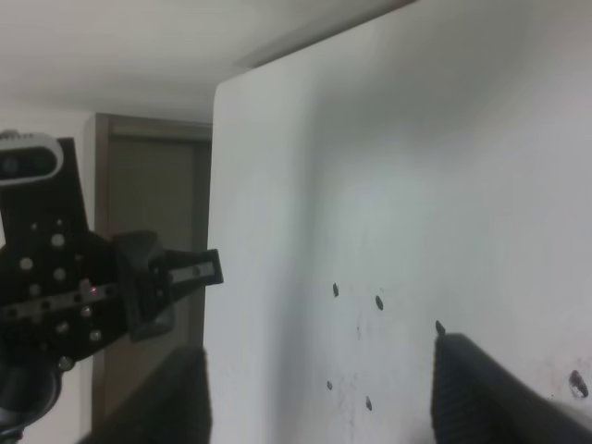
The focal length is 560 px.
Input: For the log: distance between point [542, 137] and point [251, 76], in centimeters? Reply in plain English.
Output: The 3D distance between point [542, 137] and point [251, 76] comes to 50.8 cm.
Input: For the log: distance between point [196, 141] and point [462, 296], in centimeters? Reply in plain English.
Output: The 3D distance between point [196, 141] and point [462, 296] comes to 73.6 cm.
Input: For the log: distance between point [564, 252] and point [450, 152], in centimeters? Reply in plain English.
Output: The 3D distance between point [564, 252] and point [450, 152] comes to 10.9 cm.
Input: Is point [564, 252] less than 17 cm out from the lens?
Output: No
Input: Say whether point [321, 366] is located less than 70 cm from the camera that shot this.
Output: Yes
Input: From the camera, how far is point [462, 296], in centimeters? Reply in plain English.
Output: Point [462, 296] sits 33.9 cm from the camera.
Input: How far does the camera sit from point [450, 152], in centimeters? Reply in plain English.
Output: Point [450, 152] sits 35.8 cm from the camera.
Input: Give me the depth of point [196, 141]. [centimeters] Reply in plain English.
Output: Along the camera's viewing axis, point [196, 141] is 99.4 cm out.
